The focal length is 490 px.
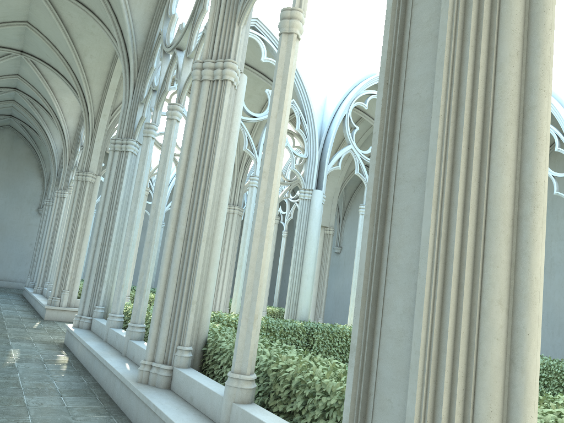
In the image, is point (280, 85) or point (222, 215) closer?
point (280, 85)

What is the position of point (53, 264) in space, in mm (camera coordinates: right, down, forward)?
(-7428, 1711, 15892)

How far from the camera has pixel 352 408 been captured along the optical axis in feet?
7.77

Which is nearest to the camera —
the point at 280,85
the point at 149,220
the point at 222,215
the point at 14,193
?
the point at 280,85

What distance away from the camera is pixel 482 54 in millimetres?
2266

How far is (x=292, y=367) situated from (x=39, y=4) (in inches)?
471

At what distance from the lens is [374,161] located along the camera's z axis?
2575 millimetres

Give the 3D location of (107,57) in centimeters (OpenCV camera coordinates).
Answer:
(-472, -417, 1323)

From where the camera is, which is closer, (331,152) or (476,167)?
(476,167)

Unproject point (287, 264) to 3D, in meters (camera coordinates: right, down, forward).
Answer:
(0.30, 3.00, 27.82)

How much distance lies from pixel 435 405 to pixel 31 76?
18177mm

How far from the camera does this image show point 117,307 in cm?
792

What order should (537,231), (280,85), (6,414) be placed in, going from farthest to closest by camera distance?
(6,414)
(280,85)
(537,231)

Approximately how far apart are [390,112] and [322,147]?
1000 centimetres

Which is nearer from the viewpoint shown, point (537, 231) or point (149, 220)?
point (537, 231)

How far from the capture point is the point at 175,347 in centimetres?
519

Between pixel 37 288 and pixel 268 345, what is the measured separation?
1458cm

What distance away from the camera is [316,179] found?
1231 centimetres

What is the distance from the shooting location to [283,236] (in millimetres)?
20473

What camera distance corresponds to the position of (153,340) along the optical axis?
17.3ft

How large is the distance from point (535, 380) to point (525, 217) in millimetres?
672

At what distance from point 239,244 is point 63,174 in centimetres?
1385

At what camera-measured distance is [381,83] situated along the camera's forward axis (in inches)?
105
